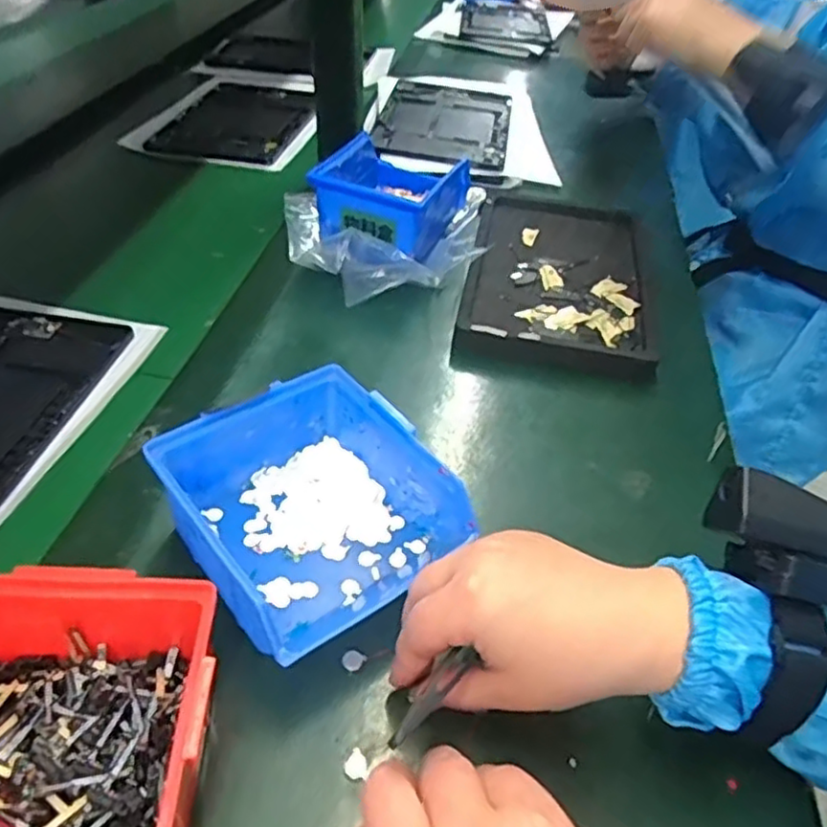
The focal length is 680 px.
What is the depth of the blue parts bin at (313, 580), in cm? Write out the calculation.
Edge pixels: (192, 560), (412, 424)
Actual size ~ 14.0 cm
Apparent size = sqrt((412 - 192)**2 + (560 - 424)**2) = 259 px
Depth = focal length * actual size / apparent size = 680 * 14.0 / 259 = 36.8 cm
